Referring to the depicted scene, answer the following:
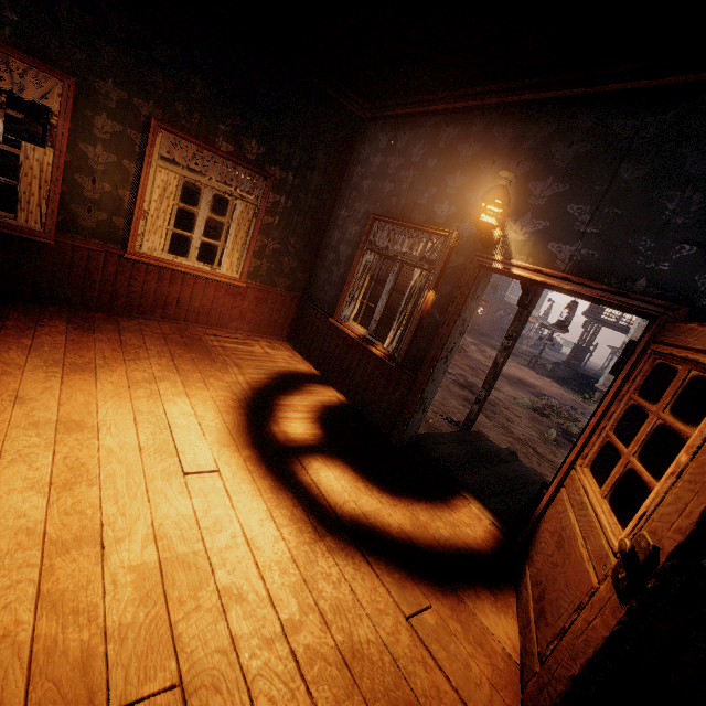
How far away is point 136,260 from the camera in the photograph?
4590mm

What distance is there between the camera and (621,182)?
109 inches

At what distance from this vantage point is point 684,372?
1.95 meters

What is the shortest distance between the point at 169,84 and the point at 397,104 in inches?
111

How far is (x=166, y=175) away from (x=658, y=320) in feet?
17.1

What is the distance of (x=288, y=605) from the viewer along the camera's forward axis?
1941 mm

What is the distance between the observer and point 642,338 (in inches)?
98.9

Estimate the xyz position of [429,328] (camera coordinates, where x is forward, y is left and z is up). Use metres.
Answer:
(4.05, -0.88, 0.28)

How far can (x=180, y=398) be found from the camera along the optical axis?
340 centimetres

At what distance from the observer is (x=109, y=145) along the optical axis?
401cm

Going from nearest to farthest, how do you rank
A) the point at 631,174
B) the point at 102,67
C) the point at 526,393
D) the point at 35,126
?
the point at 631,174, the point at 102,67, the point at 526,393, the point at 35,126

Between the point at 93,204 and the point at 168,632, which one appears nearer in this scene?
the point at 168,632

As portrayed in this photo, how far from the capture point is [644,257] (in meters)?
2.61

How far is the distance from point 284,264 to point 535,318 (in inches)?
1950

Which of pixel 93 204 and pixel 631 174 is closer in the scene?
pixel 631 174

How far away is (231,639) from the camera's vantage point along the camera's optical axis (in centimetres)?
169

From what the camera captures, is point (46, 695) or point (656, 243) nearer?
point (46, 695)

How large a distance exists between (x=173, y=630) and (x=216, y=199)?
118 ft

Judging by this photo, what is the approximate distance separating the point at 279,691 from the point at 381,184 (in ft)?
17.1

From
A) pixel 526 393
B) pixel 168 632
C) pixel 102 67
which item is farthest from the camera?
pixel 526 393

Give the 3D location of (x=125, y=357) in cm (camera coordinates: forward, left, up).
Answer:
(376, 243, -5)

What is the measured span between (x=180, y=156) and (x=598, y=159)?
14.7 ft

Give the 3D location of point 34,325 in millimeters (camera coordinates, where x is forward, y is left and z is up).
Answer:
(3699, 3335, 283)
